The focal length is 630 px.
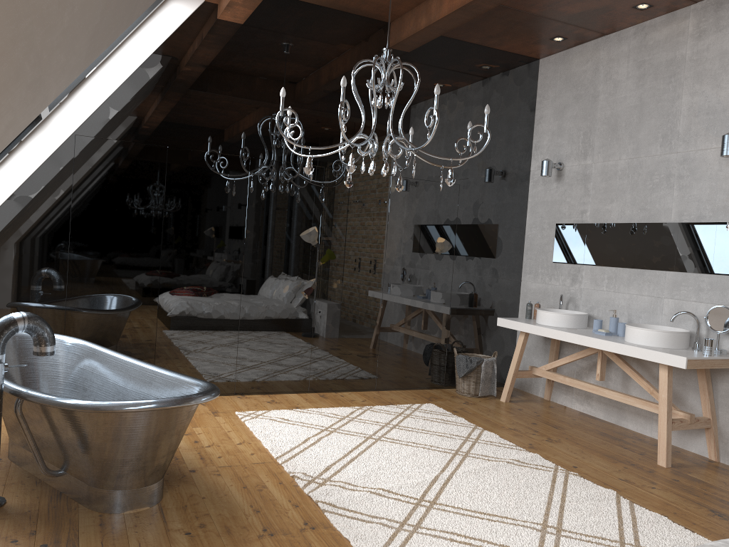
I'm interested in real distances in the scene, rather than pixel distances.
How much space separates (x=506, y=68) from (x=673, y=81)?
68.4 inches

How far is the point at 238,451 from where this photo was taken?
12.9 feet

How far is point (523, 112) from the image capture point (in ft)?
20.9

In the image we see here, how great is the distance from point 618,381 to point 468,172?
2.35 m

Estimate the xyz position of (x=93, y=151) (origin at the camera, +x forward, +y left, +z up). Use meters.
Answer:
(4.75, 2.04, 0.92)

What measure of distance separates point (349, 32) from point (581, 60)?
2184 mm

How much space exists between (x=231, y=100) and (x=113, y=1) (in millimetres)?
2761

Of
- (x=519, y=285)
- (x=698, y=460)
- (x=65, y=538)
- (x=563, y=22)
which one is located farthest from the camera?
(x=519, y=285)

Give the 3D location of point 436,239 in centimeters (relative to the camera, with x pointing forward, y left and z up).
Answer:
(605, -69, 32)

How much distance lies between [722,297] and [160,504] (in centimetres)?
393

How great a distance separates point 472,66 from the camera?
6090 millimetres

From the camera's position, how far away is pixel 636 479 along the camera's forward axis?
3945 mm

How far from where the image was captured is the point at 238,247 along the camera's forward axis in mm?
5256

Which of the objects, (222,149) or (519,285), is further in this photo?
(519,285)

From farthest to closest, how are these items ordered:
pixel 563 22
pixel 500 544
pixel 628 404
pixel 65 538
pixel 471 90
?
pixel 471 90, pixel 563 22, pixel 628 404, pixel 500 544, pixel 65 538

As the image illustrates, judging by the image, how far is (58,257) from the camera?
4.69 meters

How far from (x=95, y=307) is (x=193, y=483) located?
204 centimetres

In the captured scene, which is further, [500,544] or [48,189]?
[48,189]

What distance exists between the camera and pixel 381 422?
4.79m

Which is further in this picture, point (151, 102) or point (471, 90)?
point (471, 90)

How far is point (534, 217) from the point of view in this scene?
6.37 metres

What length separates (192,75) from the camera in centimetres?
501

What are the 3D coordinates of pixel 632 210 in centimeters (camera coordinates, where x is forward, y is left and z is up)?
(525, -223, 52)
